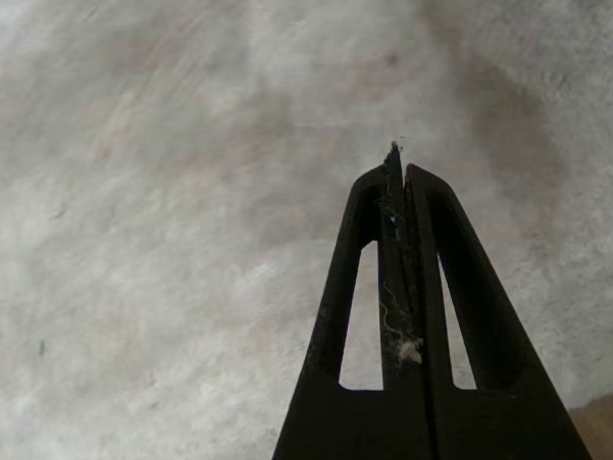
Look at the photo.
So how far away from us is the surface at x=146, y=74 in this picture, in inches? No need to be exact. About 10 in.
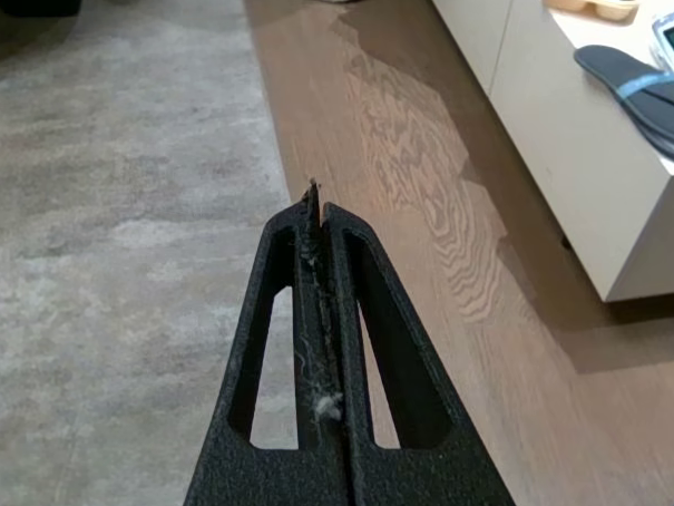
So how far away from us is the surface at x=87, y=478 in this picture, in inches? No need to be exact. About 43 in.
